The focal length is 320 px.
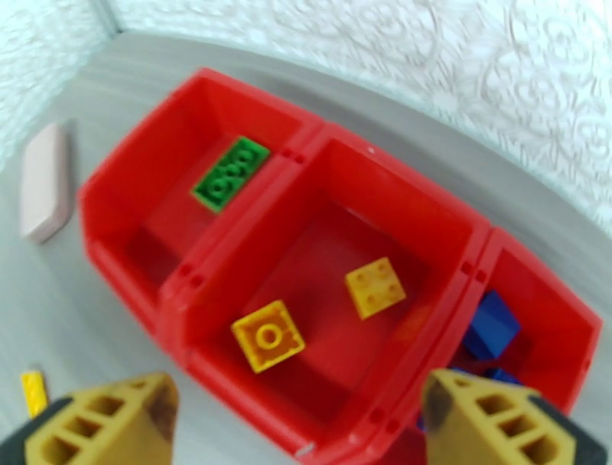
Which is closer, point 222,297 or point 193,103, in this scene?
point 222,297

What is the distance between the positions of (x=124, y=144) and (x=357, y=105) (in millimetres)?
219

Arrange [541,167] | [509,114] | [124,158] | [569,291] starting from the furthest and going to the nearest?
[541,167], [509,114], [124,158], [569,291]

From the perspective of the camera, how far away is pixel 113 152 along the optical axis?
19.8 cm

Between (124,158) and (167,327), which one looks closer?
(167,327)

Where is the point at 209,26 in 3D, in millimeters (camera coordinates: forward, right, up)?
(363, -133, 296)

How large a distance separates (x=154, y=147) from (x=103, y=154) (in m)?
0.135

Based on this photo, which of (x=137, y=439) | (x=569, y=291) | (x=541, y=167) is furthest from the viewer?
(x=541, y=167)

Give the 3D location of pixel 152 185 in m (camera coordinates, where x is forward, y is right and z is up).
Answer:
(0.245, -0.127, 0.042)

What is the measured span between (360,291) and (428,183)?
8.3cm

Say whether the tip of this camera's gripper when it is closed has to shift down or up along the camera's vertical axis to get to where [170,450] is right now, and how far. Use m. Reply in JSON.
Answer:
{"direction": "down", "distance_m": 0.021}

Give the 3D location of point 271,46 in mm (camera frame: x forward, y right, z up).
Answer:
(351, -41, 239)

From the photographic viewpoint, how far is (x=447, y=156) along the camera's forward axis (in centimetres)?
27.2

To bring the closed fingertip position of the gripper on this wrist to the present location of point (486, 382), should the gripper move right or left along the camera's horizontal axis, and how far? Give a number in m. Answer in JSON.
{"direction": "right", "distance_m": 0.051}

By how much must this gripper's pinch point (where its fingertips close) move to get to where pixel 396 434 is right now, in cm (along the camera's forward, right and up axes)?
(3.4, 4.2, -4.5)

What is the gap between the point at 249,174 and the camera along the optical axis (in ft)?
0.803

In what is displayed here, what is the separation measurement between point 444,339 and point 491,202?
17.1 cm

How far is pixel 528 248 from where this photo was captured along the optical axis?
234mm

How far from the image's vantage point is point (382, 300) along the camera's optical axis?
8.09 inches

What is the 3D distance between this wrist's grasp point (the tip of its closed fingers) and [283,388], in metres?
0.131

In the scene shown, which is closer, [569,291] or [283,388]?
[569,291]

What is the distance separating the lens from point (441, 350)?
138 mm

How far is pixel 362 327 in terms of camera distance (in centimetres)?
21.9

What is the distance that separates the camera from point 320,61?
33.8cm

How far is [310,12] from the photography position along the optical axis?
0.276 meters

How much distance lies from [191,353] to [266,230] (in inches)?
3.49

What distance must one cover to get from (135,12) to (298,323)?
0.564 m
